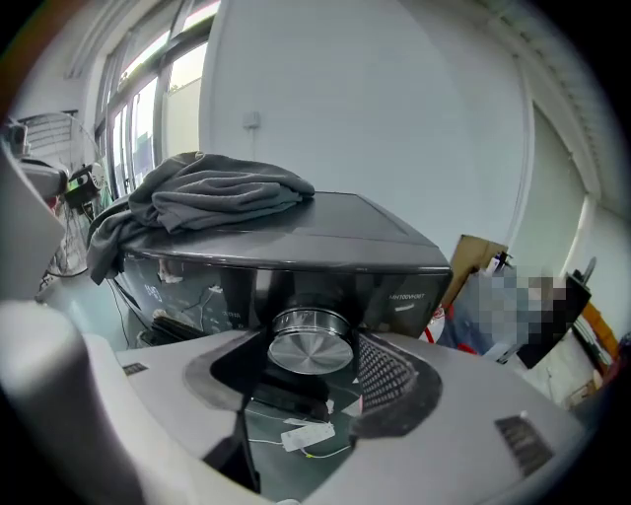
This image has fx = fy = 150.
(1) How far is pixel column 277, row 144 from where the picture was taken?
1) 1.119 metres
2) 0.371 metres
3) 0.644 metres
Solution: 3
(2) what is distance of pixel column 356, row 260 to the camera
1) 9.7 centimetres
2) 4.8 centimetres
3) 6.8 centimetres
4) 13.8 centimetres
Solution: 1
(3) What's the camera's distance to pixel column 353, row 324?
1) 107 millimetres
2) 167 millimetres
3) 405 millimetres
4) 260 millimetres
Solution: 1
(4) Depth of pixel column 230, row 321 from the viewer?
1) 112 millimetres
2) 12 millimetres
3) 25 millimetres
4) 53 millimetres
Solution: 1
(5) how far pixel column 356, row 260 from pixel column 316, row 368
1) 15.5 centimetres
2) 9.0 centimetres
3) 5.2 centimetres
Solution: 2
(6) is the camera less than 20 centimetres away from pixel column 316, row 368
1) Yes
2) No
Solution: 1
